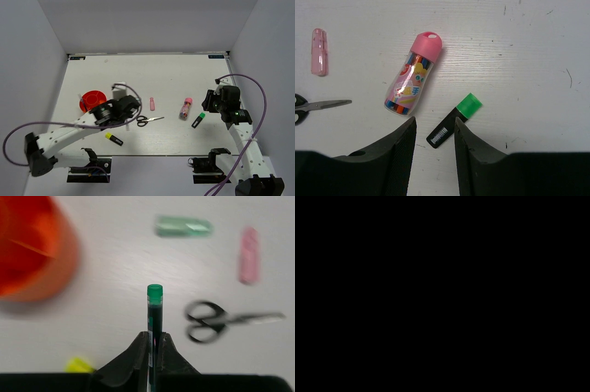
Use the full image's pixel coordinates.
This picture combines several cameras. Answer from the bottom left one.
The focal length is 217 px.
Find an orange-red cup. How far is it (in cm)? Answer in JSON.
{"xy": [24, 244], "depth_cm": 23.9}
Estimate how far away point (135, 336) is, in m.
0.325
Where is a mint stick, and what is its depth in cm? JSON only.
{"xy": [184, 226], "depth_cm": 33.2}
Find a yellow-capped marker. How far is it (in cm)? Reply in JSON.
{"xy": [79, 364], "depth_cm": 30.7}
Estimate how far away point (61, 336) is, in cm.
31.7
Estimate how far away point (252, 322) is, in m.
0.338
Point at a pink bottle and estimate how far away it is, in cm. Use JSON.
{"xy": [248, 255], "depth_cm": 33.1}
